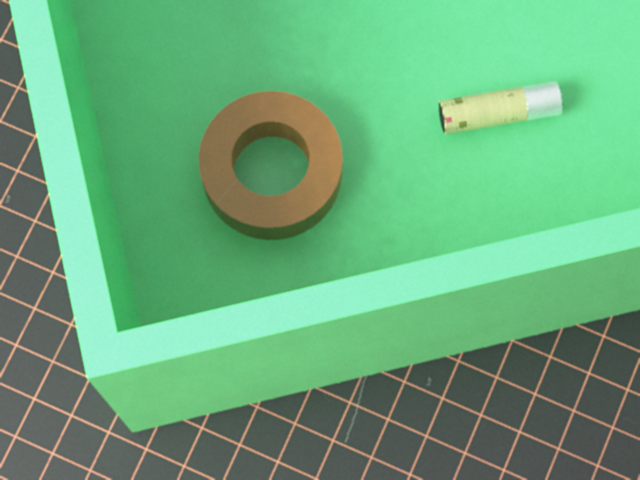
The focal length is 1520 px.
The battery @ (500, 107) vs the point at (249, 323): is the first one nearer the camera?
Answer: No
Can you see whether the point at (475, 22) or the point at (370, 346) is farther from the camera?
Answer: The point at (475, 22)
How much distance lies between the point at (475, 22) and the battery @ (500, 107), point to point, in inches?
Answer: About 1.9 in
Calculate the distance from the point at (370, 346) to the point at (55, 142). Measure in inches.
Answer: About 5.4 in
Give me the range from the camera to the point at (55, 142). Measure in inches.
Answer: About 20.4 in
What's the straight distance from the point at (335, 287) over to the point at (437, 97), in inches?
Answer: About 6.6 in
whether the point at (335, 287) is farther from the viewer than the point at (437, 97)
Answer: No
